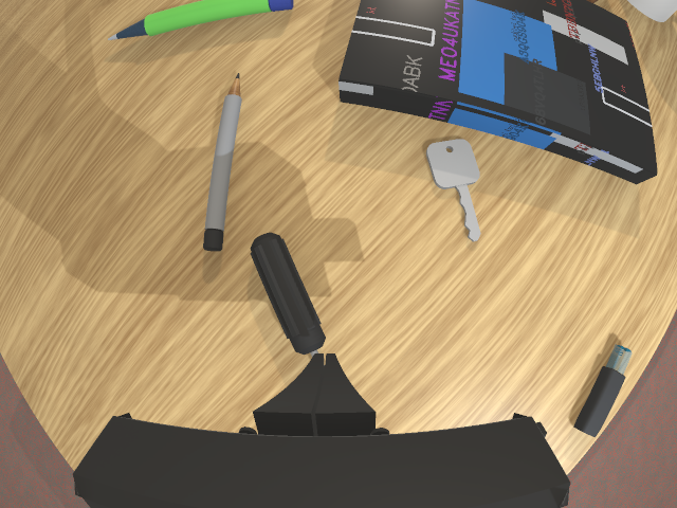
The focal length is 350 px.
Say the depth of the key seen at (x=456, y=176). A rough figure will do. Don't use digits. one hundred seventy-four millimetres
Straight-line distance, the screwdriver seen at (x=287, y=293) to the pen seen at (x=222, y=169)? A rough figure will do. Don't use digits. seventy-five millimetres
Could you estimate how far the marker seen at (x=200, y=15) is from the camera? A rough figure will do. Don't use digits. one hundred eighty-six millimetres
